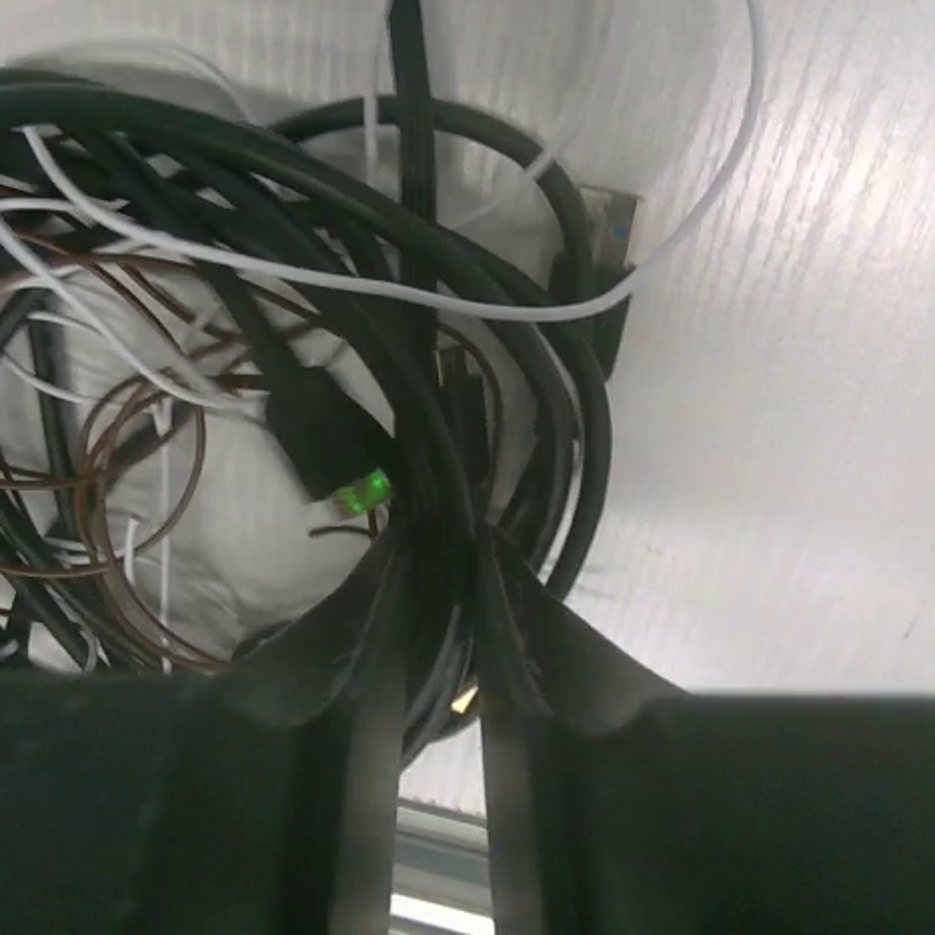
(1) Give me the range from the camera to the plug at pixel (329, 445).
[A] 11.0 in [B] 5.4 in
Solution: B
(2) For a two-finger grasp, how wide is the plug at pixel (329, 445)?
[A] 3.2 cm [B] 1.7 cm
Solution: B
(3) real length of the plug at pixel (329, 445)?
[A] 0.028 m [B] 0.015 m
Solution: A
